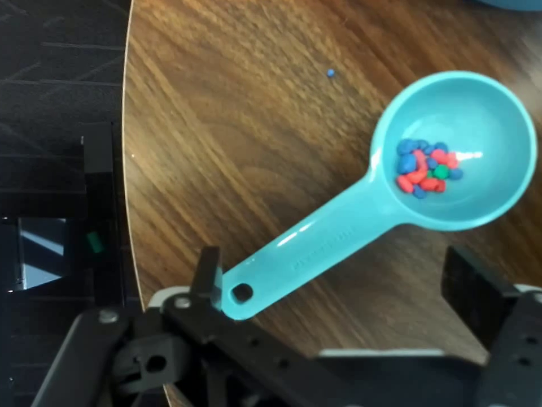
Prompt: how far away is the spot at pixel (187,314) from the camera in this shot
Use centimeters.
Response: 10.8 centimeters

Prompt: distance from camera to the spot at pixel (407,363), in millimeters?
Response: 93 millimeters

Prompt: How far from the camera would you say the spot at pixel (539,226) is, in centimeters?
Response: 20.4 centimeters

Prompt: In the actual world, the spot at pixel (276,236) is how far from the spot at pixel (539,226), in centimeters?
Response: 12.8 centimeters

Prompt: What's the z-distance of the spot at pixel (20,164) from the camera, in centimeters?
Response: 110.6 centimeters

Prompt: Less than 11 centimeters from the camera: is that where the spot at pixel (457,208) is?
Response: no

